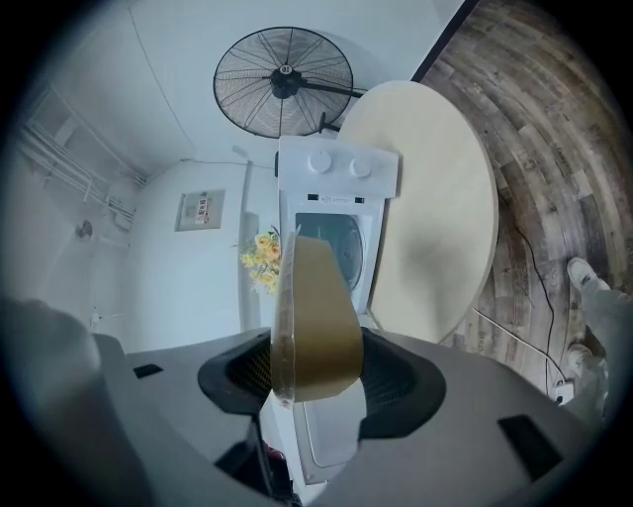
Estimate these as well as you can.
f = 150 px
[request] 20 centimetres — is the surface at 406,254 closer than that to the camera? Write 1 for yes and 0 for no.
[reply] 0
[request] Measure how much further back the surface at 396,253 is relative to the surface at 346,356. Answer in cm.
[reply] 25.1
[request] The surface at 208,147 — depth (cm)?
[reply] 121.0
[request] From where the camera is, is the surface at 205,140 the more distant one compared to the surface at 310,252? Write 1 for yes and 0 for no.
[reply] 1
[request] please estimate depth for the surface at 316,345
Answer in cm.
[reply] 7.0
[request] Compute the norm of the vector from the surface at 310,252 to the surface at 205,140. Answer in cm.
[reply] 198.6
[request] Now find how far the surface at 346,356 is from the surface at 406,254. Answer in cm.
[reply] 28.1
